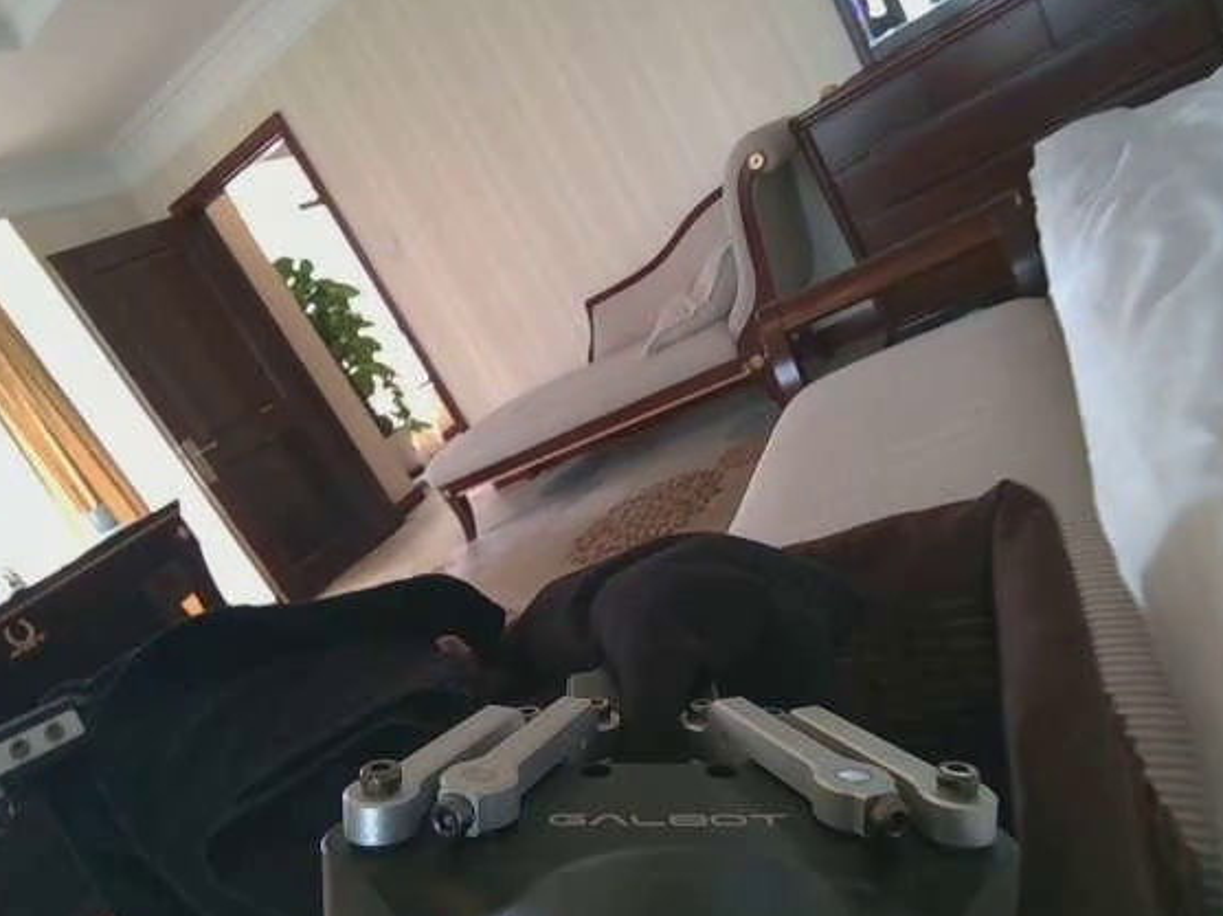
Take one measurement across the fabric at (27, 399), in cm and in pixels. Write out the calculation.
Real size ~ 28.4 cm
Opposite edges: (0, 419), (53, 381)
Size in the image = sqrt((53 - 0)**2 + (419 - 381)**2) = 65 px
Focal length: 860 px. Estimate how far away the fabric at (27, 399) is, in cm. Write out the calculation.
Depth = focal length * real size / size in the image = 860 * 28.4 / 65 = 375.8 cm
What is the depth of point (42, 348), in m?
3.943
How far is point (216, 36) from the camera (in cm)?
380.8
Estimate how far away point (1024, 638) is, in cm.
30.9
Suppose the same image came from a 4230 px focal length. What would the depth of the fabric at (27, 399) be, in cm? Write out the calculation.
Depth = focal length * real size / size in the image = 4230 * 28.4 / 65 = 1848.2 cm
